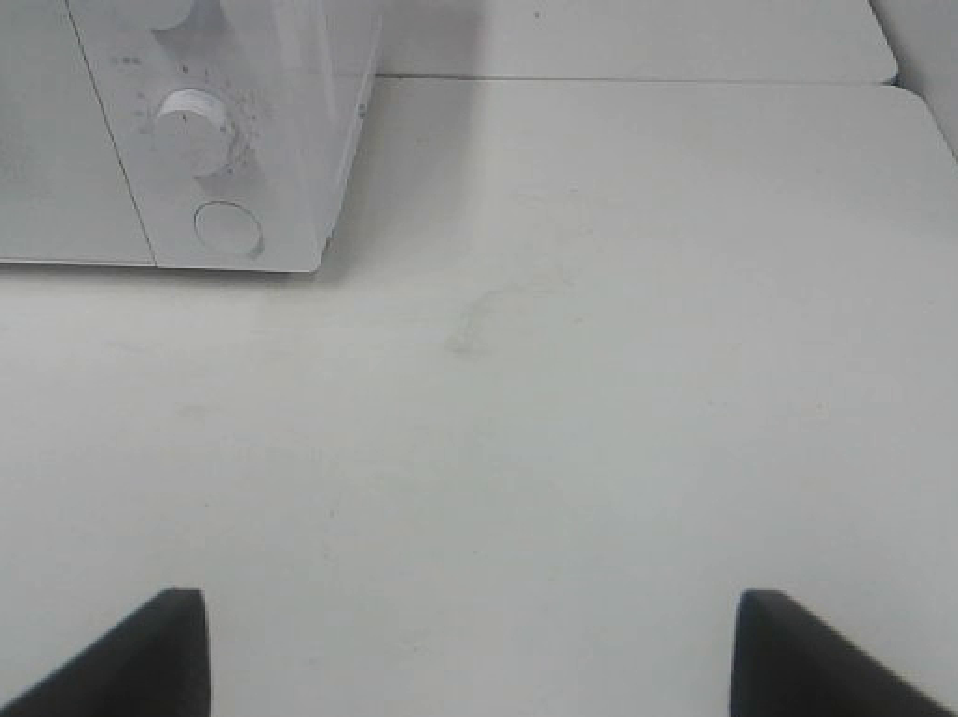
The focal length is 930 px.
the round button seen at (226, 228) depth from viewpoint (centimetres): 50.9
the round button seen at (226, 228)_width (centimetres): 3.5
